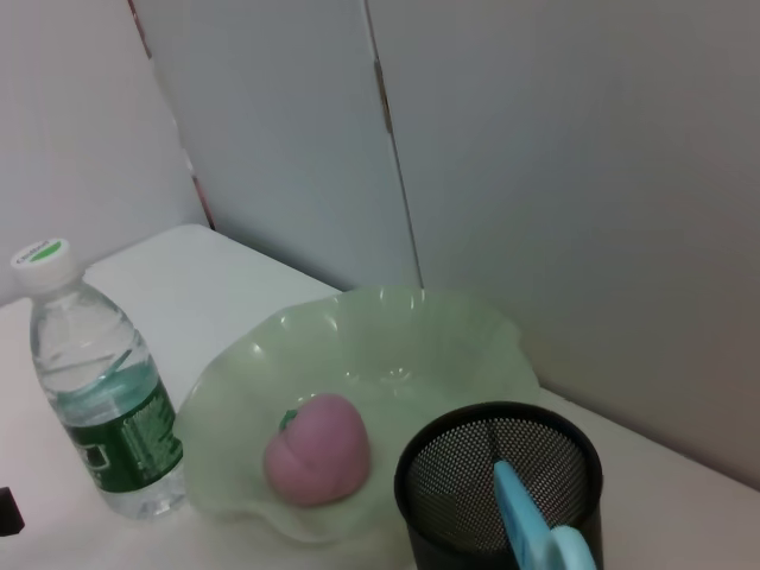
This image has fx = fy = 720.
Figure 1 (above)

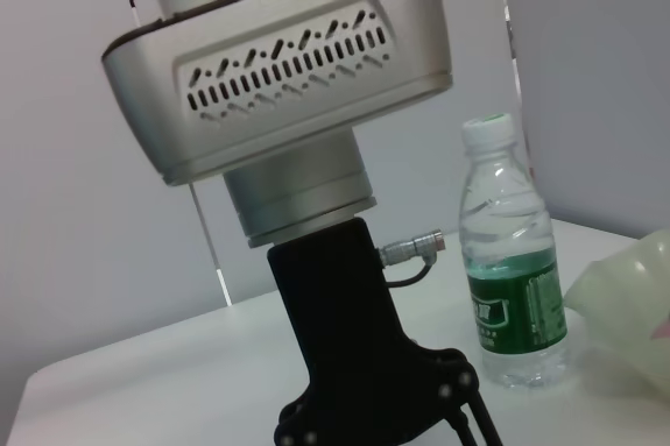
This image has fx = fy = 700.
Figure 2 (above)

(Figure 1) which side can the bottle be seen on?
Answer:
Left.
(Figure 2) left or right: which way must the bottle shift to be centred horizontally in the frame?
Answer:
Left.
